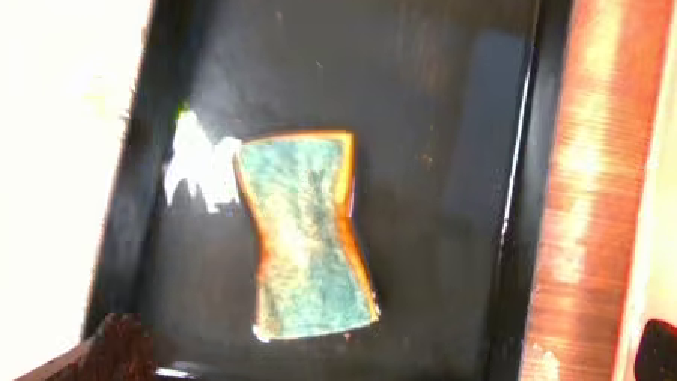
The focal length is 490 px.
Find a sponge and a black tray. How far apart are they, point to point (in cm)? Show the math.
Sponge: pixel (307, 235), depth: about 24.4 cm
Black tray: pixel (363, 26), depth: about 25.7 cm
Difference in the image plane: about 11.2 cm
Depth difference = 25.7 - 24.4 = 1.3 cm
Straight-line distance = sqrt(difference in the image plane^2 + depth difference^2) = sqrt(11.2^2 + 1.3^2) = 11.3 cm
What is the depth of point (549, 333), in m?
0.25
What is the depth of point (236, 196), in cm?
24.7
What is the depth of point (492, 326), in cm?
24.7
